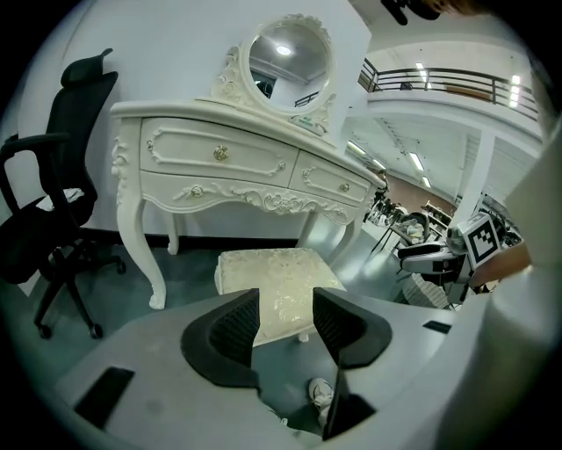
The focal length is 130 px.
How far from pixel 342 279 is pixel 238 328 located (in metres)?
1.15

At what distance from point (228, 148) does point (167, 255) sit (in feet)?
2.71

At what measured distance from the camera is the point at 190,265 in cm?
69.3

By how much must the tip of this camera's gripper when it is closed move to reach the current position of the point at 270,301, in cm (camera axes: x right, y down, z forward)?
(-3.8, 11.3, 15.6)

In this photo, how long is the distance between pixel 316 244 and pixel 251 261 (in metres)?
1.13

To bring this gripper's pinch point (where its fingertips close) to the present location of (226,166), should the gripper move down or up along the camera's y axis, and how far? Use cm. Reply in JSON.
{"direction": "up", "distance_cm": 19.1}

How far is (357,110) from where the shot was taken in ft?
7.39

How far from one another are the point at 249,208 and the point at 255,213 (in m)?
0.05

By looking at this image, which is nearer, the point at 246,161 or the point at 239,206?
the point at 246,161

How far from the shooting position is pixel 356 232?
2.125 feet

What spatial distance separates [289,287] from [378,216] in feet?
17.66

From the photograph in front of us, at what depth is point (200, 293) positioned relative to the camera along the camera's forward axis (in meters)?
0.58

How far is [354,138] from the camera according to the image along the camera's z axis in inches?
155.80

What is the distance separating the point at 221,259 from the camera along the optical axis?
13.12 inches

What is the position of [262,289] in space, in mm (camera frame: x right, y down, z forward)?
(-50, 147, 285)

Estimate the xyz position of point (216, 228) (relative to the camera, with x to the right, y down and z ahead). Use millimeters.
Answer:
(-441, 24, 815)

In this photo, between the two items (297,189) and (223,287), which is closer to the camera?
(223,287)

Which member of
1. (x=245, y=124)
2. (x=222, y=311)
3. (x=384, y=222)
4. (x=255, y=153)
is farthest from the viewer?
(x=384, y=222)

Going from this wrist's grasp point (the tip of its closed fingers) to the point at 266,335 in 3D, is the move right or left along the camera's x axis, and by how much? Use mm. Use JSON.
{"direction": "left", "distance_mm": 41}

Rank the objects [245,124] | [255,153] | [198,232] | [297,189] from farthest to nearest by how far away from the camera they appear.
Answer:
[198,232], [297,189], [255,153], [245,124]

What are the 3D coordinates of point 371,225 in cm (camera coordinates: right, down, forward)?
(286.2, 0.3, 387.8)

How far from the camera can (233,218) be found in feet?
2.71

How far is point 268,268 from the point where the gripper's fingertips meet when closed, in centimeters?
24.7

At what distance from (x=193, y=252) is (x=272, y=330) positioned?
811mm

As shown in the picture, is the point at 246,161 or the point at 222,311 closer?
the point at 222,311

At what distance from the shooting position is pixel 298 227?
108.2 cm

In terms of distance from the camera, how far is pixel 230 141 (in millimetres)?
256
